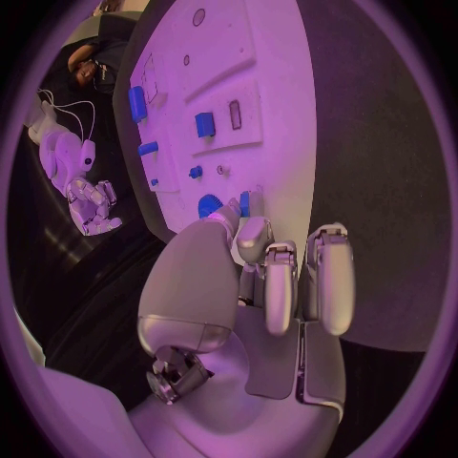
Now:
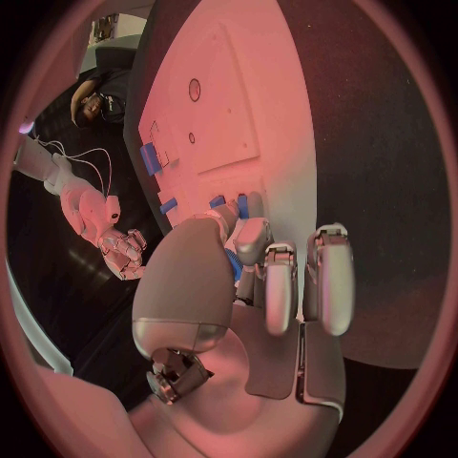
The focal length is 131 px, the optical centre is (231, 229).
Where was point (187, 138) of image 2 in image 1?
[181, 62]
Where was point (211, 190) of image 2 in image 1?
[198, 113]
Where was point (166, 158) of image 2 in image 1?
[154, 90]
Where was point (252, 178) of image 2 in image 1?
[248, 84]
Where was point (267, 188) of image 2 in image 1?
[264, 95]
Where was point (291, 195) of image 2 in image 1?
[291, 99]
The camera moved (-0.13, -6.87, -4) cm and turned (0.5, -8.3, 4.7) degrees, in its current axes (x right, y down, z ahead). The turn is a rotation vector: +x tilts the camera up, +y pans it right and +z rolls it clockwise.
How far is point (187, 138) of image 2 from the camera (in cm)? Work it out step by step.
Match in image 1: (181, 62)
Lens distortion: too large to triangulate
Depth ≈ 16.3 cm
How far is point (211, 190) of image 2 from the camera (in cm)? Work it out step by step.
Match in image 1: (198, 113)
Lens distortion: too large to triangulate
Depth ≈ 18.4 cm
